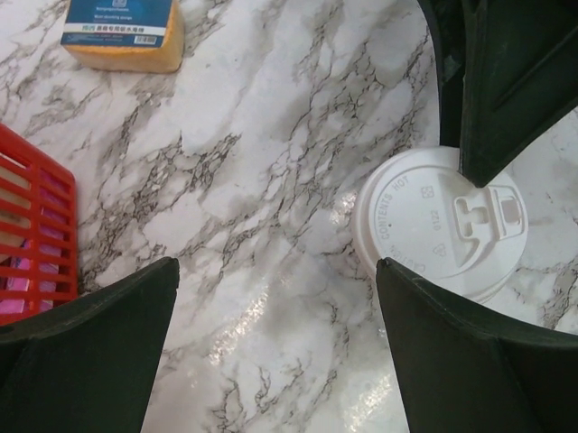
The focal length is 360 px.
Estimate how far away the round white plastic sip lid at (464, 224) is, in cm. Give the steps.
Physical size ≈ 8.6 cm
Endpoints: (356, 198), (526, 239)
Size in the image = sqrt((526 - 356)^2 + (239 - 198)^2) = 175 px
Depth = focal length * physical size / size in the image = 360 * 8.6 / 175 = 17.7 cm
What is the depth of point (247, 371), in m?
0.293
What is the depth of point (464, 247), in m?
0.178
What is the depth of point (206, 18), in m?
0.356
